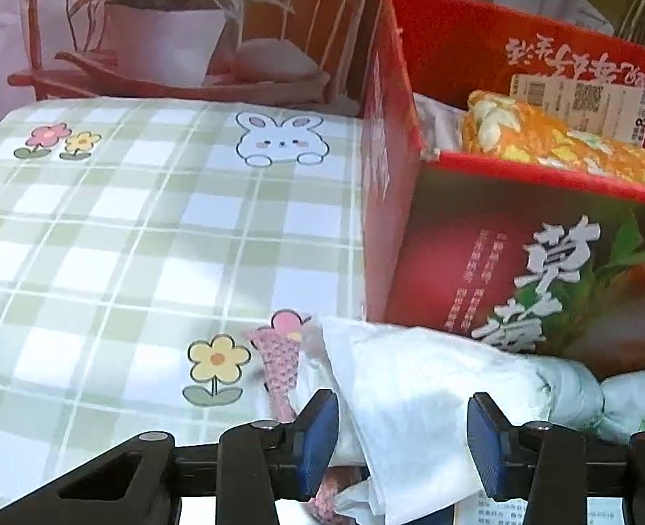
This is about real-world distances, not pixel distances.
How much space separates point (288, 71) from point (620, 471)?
49.7 centimetres

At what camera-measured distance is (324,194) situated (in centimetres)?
34.8

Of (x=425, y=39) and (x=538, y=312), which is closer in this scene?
(x=538, y=312)

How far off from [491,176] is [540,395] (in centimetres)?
8.7

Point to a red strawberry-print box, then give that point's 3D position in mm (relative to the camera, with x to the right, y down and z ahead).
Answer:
(615, 285), at (120, 9, 186)

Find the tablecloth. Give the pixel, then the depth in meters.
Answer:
(89, 258), 0.287 meters

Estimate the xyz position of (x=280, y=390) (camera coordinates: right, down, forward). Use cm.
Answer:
(-2.1, 5.9, 23.4)

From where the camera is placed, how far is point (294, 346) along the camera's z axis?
0.254 m

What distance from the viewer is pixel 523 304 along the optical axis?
197 mm

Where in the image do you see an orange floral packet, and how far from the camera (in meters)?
[560, 141], 0.293 meters

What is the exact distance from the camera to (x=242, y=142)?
39.0 centimetres

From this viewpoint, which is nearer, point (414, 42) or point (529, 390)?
point (529, 390)

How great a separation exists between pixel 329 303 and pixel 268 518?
0.210 meters

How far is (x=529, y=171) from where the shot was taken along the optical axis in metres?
0.155

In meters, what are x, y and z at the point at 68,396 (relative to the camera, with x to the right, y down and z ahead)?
(-0.126, 0.063, 0.222)

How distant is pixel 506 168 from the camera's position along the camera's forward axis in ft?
0.508

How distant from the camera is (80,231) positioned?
0.995 feet

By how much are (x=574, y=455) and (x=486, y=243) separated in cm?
10.6

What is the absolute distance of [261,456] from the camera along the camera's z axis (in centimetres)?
8.8

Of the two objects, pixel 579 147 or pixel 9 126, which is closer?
pixel 579 147
